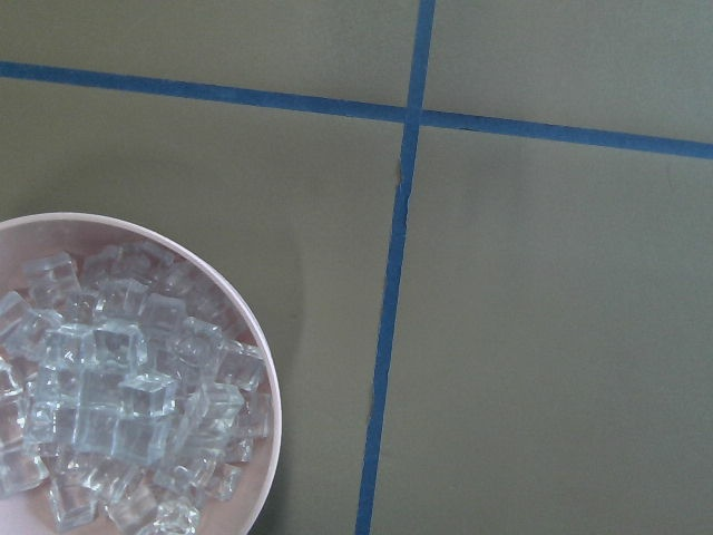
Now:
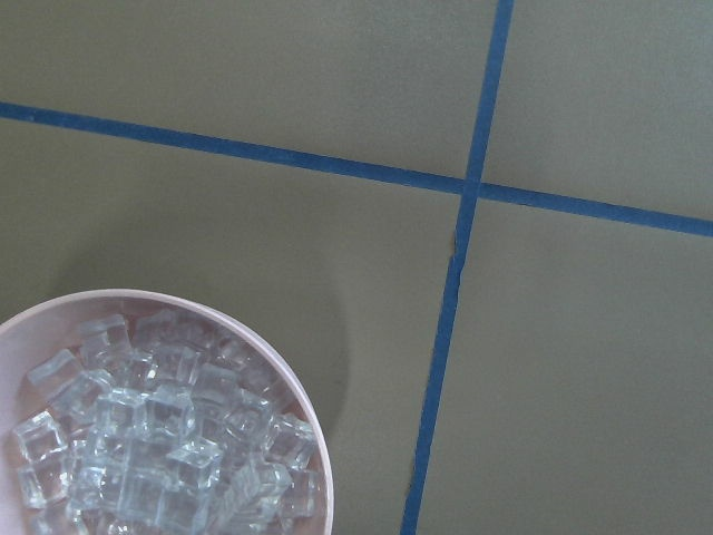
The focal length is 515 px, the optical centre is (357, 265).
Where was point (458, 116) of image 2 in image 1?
[396, 44]
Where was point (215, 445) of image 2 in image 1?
[169, 376]
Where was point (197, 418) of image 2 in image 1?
[150, 351]
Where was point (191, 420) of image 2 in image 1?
[142, 352]
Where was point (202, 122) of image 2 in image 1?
[141, 63]
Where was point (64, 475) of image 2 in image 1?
[21, 419]
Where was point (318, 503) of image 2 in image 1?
[270, 423]
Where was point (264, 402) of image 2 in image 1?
[214, 328]
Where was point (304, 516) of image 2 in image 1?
[261, 437]
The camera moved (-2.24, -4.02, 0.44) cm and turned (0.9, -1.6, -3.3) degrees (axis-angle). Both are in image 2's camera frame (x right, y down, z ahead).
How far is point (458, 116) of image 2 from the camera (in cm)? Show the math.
Match in image 1: (396, 44)
Lens distortion: small
Without the rotation = (396, 44) rotated by (-0.9, 1.6, 3.3) degrees = (423, 56)
Shift in y = 56 - 116 = -60 px
Pixels from centre = 56 - 265 = -209 px
Depth = (focal length * move down - pixels from centre * move ahead) / shift = (515 * (-4.02) - (-209) * 0.44) / (-60) = (-2070.3 - (-91.96)) / (-60) = -1978.34 / (-60) = 33.0 cm
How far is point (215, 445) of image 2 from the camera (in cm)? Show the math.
Match in image 1: (169, 376)
Lens distortion: small
Without the rotation = (169, 376) rotated by (-0.9, 1.6, 3.3) degrees = (178, 373)
Shift in y = 373 - 445 = -72 px
Pixels from centre = 373 - 265 = 108 px
Depth = (focal length * move down - pixels from centre * move ahead) / shift = (515 * (-4.02) - 108 * 0.44) / (-72) = (-2070.3 - 47.52) / (-72) = -2117.82 / (-72) = 29.4 cm
